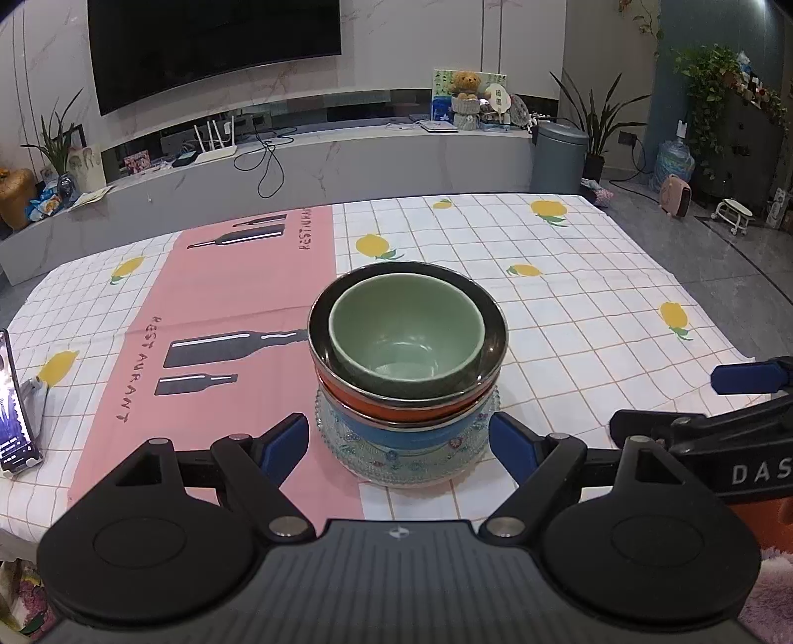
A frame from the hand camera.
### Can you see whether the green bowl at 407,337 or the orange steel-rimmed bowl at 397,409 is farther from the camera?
green bowl

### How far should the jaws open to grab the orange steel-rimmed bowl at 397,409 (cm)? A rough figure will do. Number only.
12

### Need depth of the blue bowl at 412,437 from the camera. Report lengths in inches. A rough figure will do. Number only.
9

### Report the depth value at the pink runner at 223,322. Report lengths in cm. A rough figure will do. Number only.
42

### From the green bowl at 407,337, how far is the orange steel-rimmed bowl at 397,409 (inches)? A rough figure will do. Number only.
3

